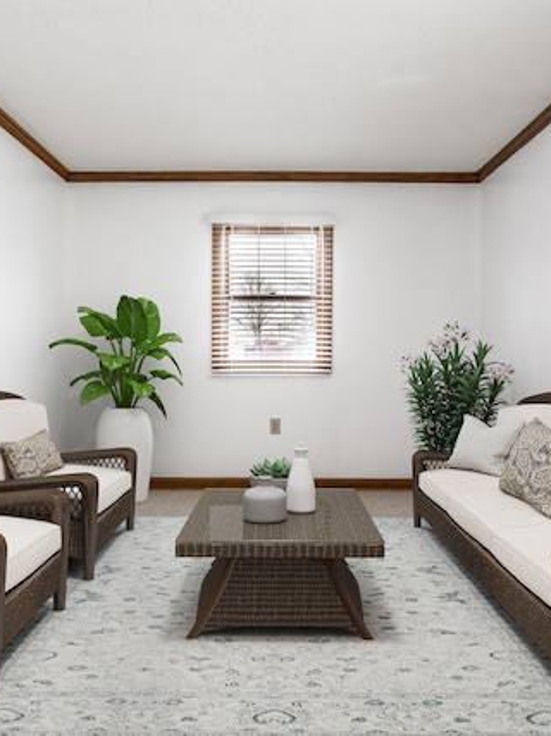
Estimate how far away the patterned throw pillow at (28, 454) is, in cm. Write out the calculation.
Opposite edges: (5, 465), (57, 448)
Physical size ≈ 31.7 cm
Size in the image = √((57 - 5)² + (465 - 448)²) = 55 px
Focal length ≈ 690 px
Depth = focal length × physical size / size in the image = 690 × 31.7 / 55 = 397.7 cm
